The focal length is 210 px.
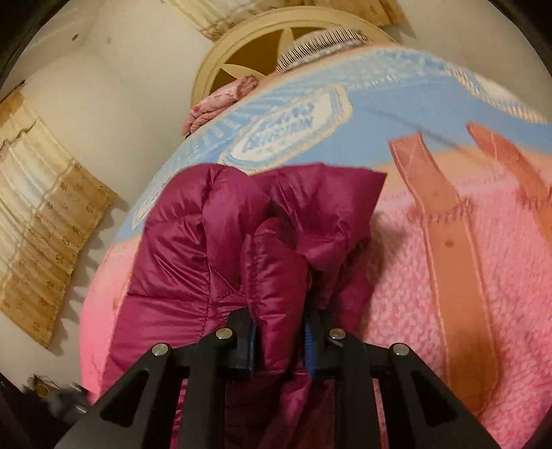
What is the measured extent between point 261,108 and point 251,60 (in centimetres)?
110.0

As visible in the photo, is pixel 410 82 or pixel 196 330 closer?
pixel 196 330

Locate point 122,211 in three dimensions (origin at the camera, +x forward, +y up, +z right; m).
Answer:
(1.536, 0.241, -1.408)

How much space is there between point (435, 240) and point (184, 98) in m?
2.21

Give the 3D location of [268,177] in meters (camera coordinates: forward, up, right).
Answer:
(0.138, 0.040, -0.006)

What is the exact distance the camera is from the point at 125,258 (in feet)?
1.65

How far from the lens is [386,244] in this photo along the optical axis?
14.4 cm

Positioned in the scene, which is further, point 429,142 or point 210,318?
point 429,142

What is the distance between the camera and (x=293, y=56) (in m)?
0.96

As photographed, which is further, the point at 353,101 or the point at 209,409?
the point at 353,101

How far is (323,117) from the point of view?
0.33m

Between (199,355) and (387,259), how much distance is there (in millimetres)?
133

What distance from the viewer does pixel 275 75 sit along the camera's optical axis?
1124 mm

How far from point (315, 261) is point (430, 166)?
159mm

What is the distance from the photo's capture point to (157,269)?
0.14 meters

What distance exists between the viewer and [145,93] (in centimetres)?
150.5

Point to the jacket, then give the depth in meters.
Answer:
(193,249), 0.132 meters

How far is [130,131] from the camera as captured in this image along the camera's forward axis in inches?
62.82
